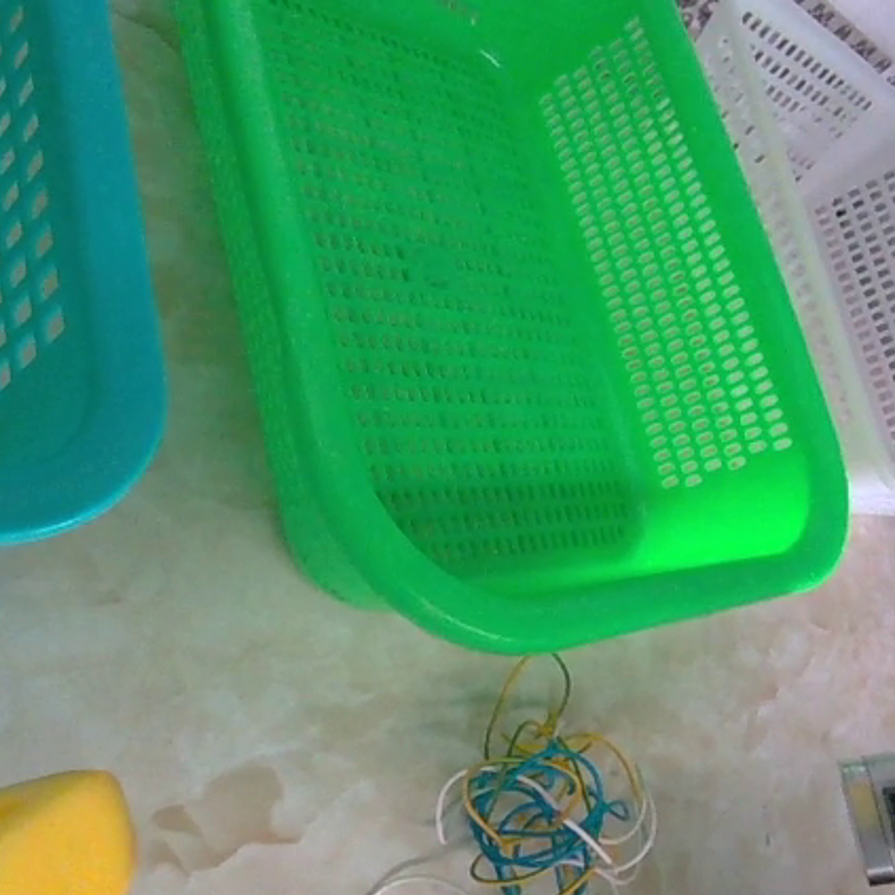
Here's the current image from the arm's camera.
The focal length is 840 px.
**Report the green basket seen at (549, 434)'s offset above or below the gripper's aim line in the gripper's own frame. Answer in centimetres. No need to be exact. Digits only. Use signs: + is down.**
7

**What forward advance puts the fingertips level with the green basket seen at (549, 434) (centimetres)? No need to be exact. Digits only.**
30

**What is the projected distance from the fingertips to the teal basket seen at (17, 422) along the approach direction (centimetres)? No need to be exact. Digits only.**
11

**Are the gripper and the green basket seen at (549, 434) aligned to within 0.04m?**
no

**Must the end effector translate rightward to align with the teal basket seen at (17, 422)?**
no

